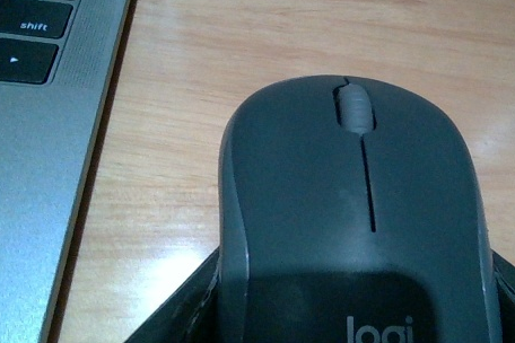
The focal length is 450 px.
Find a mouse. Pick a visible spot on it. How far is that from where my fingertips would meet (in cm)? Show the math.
Where the fingertips would meet: at (348, 260), depth ~ 10.0 cm
Mouse: at (359, 304), depth ~ 7.3 cm
Ahead = object depth - fingertip depth = 7.3 - 10.0 = -2.7 cm
Right of the fingertips ~ 0.0 cm
Down from the fingertips ~ 0.1 cm
Distance = sqrt(ahead**2 + right**2 + down**2) = sqrt((-2.7)**2 + 0.0**2 + 0.1**2) = 2.7 cm
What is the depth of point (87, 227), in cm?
10.8
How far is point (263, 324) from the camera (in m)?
0.07
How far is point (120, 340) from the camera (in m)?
0.10
